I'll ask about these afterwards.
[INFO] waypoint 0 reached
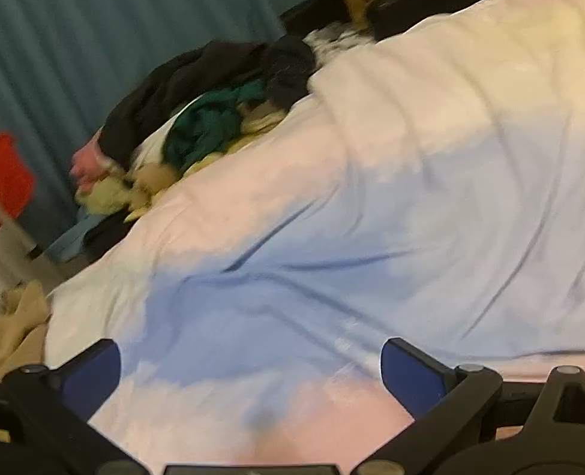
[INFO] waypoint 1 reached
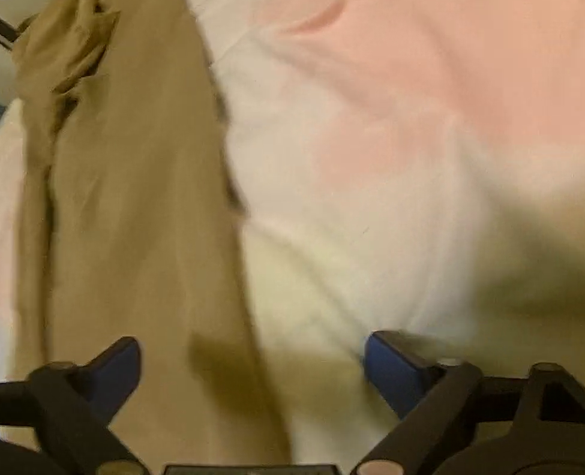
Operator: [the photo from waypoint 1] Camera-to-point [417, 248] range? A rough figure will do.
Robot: About 15 centimetres
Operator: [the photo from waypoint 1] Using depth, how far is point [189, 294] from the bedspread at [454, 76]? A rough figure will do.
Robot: About 15 centimetres
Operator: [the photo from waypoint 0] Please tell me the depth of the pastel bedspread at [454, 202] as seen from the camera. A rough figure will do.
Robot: About 30 centimetres
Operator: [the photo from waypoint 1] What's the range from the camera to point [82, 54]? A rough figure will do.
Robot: About 37 centimetres
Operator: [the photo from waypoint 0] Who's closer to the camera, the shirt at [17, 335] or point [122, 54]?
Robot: The shirt at [17, 335]
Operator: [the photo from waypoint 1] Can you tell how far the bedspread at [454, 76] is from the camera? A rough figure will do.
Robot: About 16 centimetres
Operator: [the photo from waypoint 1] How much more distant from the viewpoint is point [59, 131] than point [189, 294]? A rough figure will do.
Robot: About 16 centimetres
